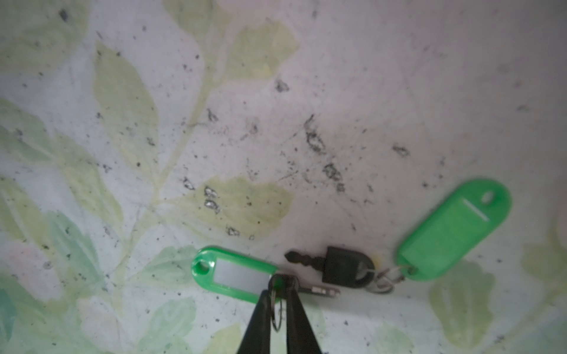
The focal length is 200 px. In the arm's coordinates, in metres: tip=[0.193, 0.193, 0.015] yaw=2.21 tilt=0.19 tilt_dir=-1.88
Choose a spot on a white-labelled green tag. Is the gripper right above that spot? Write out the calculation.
White-labelled green tag: pixel (236, 276)
Spot straight below the gripper: (280, 292)
Offset right in the image ~ -0.022 m
Offset up in the image ~ 0.005 m
Image right, in the arm's axes = (cos(yaw), sin(yaw)) = (cos(2.21), sin(2.21)) = (-0.597, 0.803)
Image up, in the arm's axes = (-sin(yaw), cos(yaw)) = (-0.803, -0.597)
Move = offset right * image right + offset up * image up = -0.022 * (-0.597, 0.803) + 0.005 * (-0.803, -0.597) = (0.009, -0.021) m
New position = tip + move = (0.193, 0.193) + (0.009, -0.021) = (0.202, 0.172) m
Distance to move = sqrt(0.009**2 + (-0.021)**2) = 0.023 m
Lined up (within 0.02 m)? 0.023 >= 0.02, so no
